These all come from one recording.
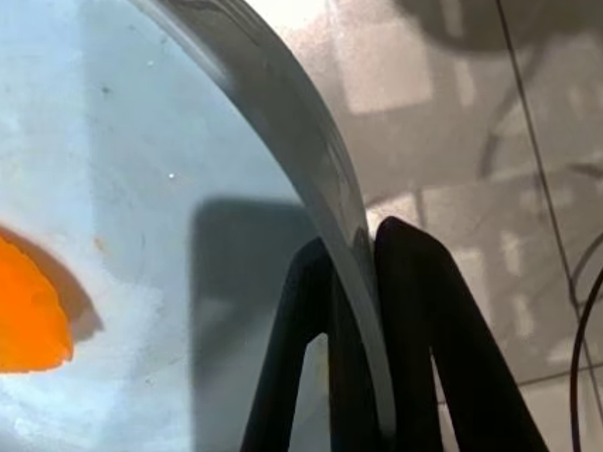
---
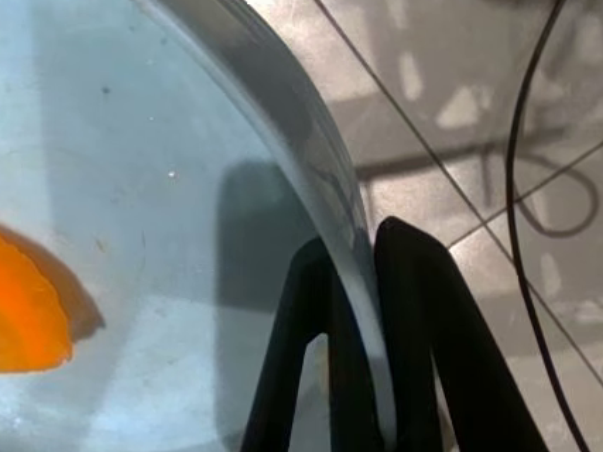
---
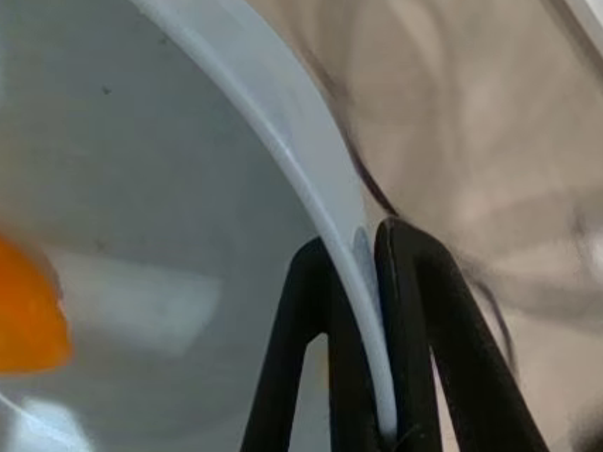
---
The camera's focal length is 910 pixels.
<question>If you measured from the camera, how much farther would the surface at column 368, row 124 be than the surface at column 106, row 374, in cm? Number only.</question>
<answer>48.5</answer>
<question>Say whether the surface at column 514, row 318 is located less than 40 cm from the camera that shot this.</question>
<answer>no</answer>
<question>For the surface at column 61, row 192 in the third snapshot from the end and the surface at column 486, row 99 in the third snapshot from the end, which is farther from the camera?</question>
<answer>surface at column 486, row 99 in the third snapshot from the end</answer>
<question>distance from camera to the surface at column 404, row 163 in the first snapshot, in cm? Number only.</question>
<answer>74.1</answer>
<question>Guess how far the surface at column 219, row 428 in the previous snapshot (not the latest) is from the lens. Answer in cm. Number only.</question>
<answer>15.8</answer>
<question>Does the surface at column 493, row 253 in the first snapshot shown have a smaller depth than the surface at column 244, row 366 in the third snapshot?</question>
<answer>no</answer>
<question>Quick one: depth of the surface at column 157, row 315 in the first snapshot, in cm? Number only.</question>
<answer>15.3</answer>
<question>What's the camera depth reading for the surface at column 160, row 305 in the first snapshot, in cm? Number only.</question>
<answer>15.2</answer>
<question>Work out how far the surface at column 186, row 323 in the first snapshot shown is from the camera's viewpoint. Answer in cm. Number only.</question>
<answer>15.2</answer>
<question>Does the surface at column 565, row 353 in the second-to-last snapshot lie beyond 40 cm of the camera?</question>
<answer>yes</answer>
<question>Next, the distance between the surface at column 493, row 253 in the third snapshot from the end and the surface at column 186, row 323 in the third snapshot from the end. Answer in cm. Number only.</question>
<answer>63.2</answer>
